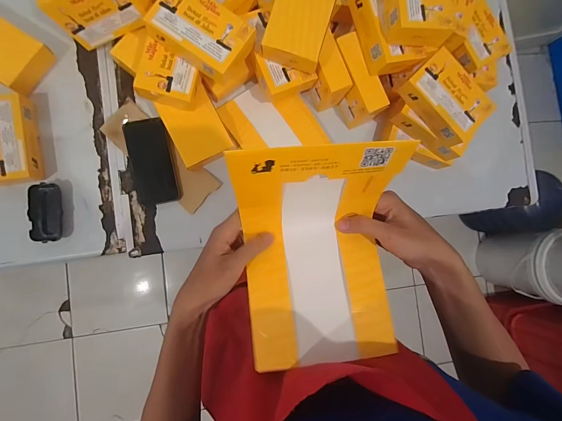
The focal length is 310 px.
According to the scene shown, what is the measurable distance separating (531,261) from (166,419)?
1.54 m

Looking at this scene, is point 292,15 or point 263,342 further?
point 292,15

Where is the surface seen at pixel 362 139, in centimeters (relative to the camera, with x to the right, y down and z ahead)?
(19.1, -16.7, 71.9)

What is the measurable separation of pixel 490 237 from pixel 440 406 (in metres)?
1.68

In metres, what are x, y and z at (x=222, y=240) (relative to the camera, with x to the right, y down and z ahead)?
(-0.065, 0.034, 0.339)

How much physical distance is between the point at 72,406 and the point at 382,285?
5.837ft

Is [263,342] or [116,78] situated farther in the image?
[116,78]

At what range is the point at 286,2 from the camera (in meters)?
0.54

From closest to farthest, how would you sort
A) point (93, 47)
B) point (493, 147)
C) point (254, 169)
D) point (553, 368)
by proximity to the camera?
point (254, 169) → point (93, 47) → point (493, 147) → point (553, 368)

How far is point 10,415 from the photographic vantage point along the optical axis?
151.2 cm

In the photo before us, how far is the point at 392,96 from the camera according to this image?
0.67 metres

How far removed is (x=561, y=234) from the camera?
4.107 ft

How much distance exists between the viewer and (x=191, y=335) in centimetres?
36.1

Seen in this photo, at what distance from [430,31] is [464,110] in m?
0.16

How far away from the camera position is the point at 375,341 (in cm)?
32.7

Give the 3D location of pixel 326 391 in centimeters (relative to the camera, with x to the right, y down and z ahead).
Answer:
(4.3, 16.9, 28.6)

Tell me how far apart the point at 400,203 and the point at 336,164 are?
129mm

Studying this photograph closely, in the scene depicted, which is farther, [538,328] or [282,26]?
[538,328]

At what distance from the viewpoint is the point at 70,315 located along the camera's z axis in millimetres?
1444

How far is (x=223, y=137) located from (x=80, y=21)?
0.33m

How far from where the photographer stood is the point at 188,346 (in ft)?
1.19

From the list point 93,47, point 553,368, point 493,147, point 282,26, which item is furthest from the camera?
point 553,368

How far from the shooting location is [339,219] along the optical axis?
0.36m
